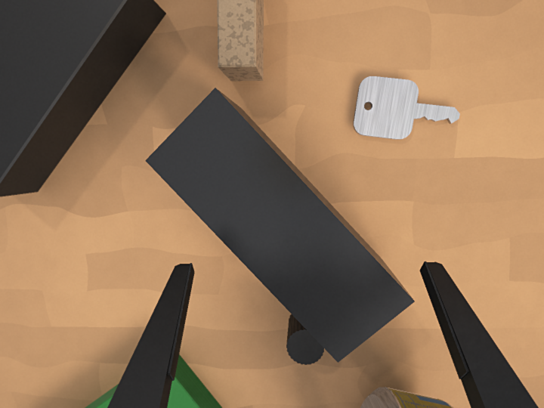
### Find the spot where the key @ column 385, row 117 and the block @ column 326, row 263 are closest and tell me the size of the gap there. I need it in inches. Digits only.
1.3

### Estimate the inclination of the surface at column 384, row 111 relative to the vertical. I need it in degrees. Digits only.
90

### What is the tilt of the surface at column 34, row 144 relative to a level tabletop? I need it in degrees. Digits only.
90

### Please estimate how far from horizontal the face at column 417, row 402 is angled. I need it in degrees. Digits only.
78

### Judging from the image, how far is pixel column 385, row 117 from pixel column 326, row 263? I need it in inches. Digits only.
3.2

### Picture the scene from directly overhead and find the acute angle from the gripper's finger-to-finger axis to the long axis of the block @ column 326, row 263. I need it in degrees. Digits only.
47

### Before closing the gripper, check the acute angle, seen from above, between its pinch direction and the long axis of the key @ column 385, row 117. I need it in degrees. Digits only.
8

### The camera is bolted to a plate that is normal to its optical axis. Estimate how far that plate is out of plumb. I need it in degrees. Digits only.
81

